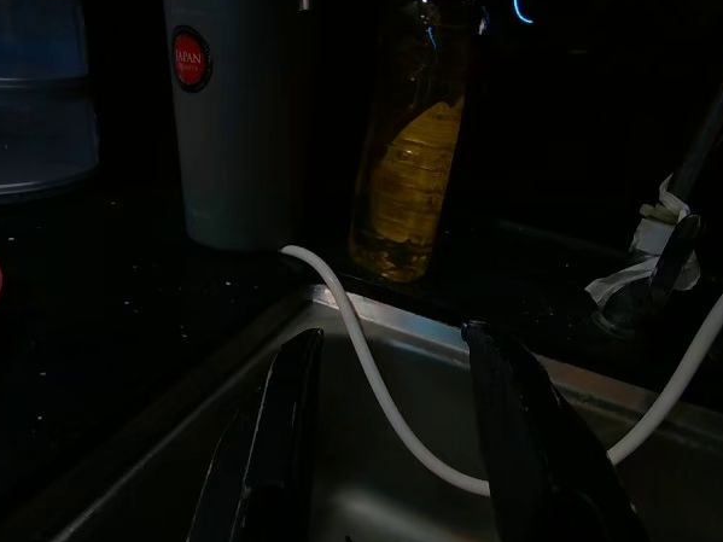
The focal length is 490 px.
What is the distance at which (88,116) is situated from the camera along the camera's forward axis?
20.20 inches

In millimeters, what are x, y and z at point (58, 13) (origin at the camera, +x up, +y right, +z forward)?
(246, -290, 462)

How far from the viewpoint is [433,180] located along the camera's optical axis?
0.410 metres

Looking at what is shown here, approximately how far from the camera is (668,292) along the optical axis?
13.13 inches

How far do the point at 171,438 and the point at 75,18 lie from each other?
16.82 inches

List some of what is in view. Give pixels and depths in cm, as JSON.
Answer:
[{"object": "white hose", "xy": [375, 383], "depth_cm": 39.7}]

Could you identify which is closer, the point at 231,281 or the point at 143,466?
the point at 143,466

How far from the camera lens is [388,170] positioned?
16.91 inches

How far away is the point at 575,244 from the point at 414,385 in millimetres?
189

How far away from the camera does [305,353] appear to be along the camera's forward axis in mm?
92

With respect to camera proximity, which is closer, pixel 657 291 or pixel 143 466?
pixel 143 466

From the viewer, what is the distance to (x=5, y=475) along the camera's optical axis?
0.221 meters

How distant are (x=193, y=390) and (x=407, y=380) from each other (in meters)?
0.176

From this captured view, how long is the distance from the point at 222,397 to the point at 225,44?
25.6 cm

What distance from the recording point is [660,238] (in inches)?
13.89

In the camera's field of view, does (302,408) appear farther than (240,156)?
No

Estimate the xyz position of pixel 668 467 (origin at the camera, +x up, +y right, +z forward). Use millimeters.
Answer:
(-145, 227, 364)

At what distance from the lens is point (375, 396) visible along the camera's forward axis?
1.364ft
